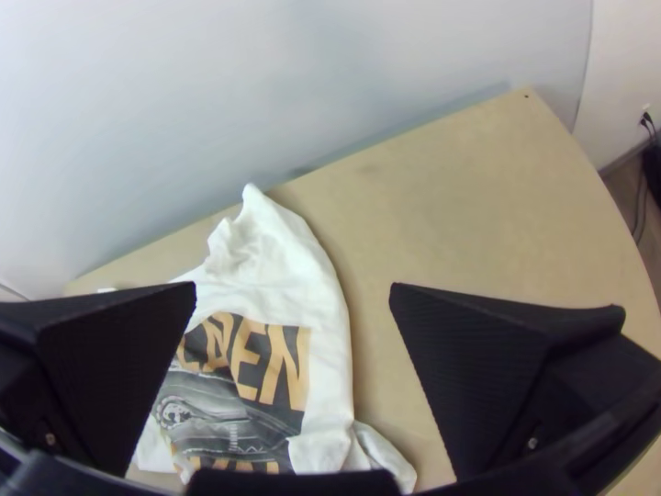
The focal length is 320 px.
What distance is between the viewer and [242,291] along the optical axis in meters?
0.43

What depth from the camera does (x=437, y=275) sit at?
0.36 metres

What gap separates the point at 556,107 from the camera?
1.742ft

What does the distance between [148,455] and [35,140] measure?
0.56m

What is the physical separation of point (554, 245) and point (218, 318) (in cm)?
44.8

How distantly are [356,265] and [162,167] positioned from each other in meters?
0.36

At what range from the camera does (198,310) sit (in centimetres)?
45.4

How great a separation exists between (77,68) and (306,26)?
0.32 metres

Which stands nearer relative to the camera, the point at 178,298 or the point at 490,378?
the point at 490,378

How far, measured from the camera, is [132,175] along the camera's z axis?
46.0 centimetres

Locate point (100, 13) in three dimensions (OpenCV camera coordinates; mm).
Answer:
(-266, -271, 216)

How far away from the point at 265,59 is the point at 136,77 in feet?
0.59

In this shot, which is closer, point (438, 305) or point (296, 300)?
point (438, 305)

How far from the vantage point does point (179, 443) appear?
32.6 cm

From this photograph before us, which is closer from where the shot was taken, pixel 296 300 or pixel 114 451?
pixel 114 451

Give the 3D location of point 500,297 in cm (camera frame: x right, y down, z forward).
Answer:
(19.5, 6.0, 32.2)

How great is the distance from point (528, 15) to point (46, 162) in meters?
0.87

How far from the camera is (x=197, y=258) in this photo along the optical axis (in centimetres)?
51.1

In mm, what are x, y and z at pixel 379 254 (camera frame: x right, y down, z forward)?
(62, 9, 398)

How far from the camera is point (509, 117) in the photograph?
39.0cm

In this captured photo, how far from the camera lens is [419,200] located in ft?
1.32

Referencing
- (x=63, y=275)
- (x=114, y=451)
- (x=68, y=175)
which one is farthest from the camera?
(x=63, y=275)

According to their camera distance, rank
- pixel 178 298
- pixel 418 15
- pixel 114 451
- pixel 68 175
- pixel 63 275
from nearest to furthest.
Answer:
pixel 114 451
pixel 178 298
pixel 418 15
pixel 68 175
pixel 63 275
